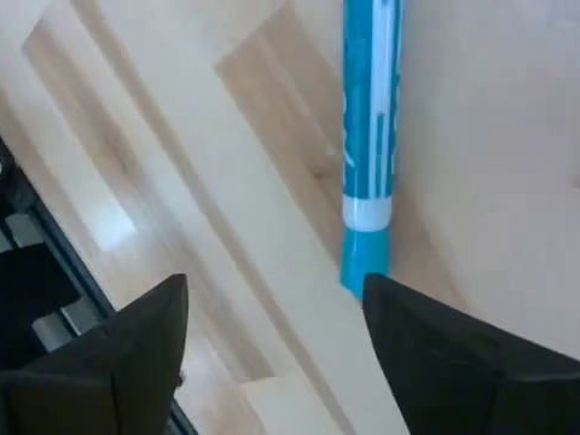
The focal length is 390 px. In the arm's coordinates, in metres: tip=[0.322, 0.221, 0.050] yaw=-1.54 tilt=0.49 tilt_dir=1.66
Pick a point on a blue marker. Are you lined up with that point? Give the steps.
Blue marker: pixel (364, 174)
Going straight down, the gripper lands at: (334, 217)
Offset right in the picture ≈ 0.013 m
Offset up in the picture ≈ 0.024 m
Picture right, in the arm's axes = (cos(yaw), sin(yaw)) = (cos(-1.54), sin(-1.54)) = (0.031, -1.000)
Picture up, in the arm's axes = (-sin(yaw), cos(yaw)) = (1.000, 0.031)
Move = offset right · picture right + offset up · picture up = 0.013 · (0.031, -1.000) + 0.024 · (1.000, 0.031) = (0.024, -0.012) m
Target = tip + move = (0.322, 0.221) + (0.024, -0.012) = (0.346, 0.209) m
Length of the move = √(0.024² + (-0.012)²) = 0.027 m
Lined up (within 0.02 m)? 0.027 ≥ 0.02, so no
